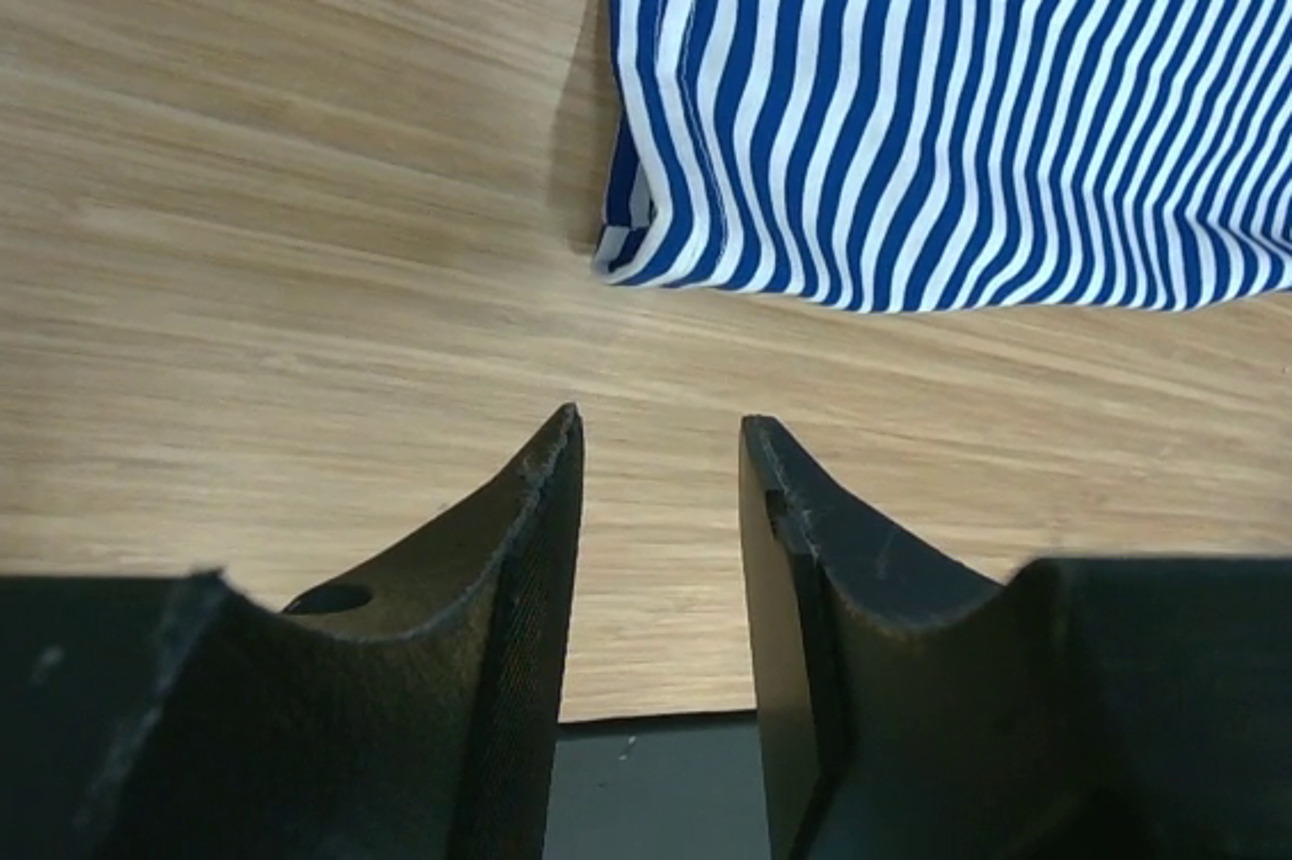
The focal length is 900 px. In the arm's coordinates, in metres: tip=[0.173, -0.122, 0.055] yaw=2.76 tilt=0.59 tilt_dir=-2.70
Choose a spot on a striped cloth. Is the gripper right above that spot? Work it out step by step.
Striped cloth: pixel (1053, 30)
Spot straight below the gripper: (574, 314)
Error right in the picture ≈ 0.117 m
Error up in the picture ≈ 0.051 m
Picture right, in the arm's axes = (cos(yaw), sin(yaw)) = (cos(2.76), sin(2.76)) = (-0.928, 0.372)
Picture up, in the arm's axes = (-sin(yaw), cos(yaw)) = (-0.372, -0.928)
Move = error right * picture right + error up * picture up = 0.117 * (-0.928, 0.372) + 0.051 * (-0.372, -0.928) = (-0.128, -0.004) m
Goal = tip + move = (0.173, -0.122) + (-0.128, -0.004) = (0.045, -0.126) m
Distance to move = sqrt((-0.128)^2 + (-0.004)^2) = 0.128 m
Lined up (within 0.02 m)? 0.128 >= 0.02, so no
